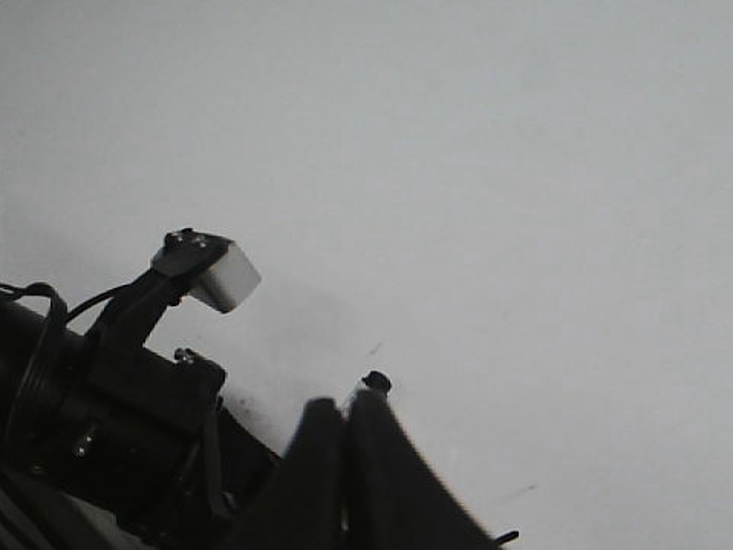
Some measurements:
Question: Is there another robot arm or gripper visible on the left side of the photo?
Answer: Yes, there is.

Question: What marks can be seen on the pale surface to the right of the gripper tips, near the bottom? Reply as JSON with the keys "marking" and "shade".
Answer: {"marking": "short thin streak", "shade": "grey"}

Question: which is nearer, the spot at pixel 322,523 or the point at 540,126
Answer: The spot at pixel 322,523

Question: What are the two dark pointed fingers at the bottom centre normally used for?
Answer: They are used to grip and pick up objects.

Question: i need the depth for the spot at pixel 597,446
A rough figure will do. Say it as you would aloud.
Answer: Three hundred forty millimetres

